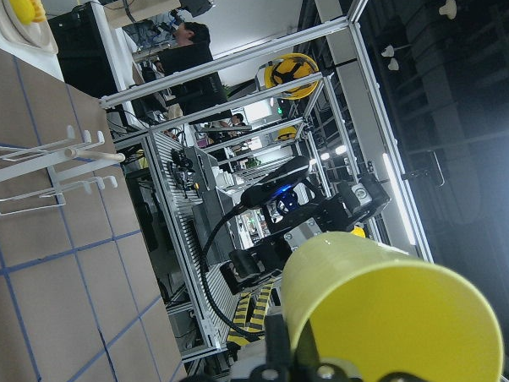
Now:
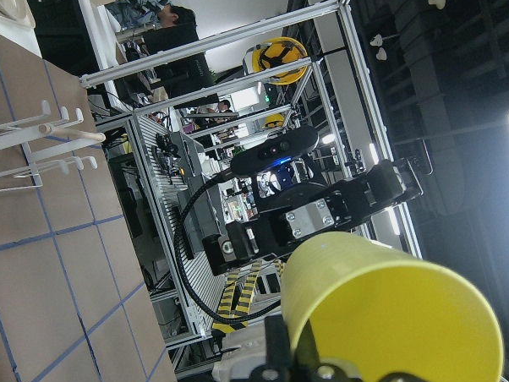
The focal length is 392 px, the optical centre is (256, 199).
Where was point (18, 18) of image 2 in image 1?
[42, 45]
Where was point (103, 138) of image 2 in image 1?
[123, 158]
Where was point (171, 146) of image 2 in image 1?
[186, 161]
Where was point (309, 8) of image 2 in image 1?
[319, 27]
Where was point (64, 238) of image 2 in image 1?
[85, 254]
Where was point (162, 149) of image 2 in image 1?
[177, 164]
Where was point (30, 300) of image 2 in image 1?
[54, 314]
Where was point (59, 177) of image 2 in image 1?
[80, 195]
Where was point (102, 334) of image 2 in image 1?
[121, 347]
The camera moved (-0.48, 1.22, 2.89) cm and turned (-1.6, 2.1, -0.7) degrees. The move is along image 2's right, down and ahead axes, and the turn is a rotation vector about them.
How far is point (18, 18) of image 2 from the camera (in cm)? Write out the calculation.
Match in image 1: (42, 45)
Lens distortion: small
With the camera's turn undone = (42, 45) rotated by (1.6, -2.1, 0.7) degrees = (22, 26)
Parallax in y = 26 - 18 = 8 px, too small to triangulate
Estimated depth ≈ 108.1 cm
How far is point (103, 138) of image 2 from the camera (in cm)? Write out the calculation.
Match in image 1: (123, 158)
Lens distortion: small
With the camera's turn undone = (123, 158) rotated by (1.6, -2.1, 0.7) degrees = (107, 145)
Parallax in y = 145 - 138 = 7 px, too small to triangulate
Estimated depth ≈ 84.7 cm
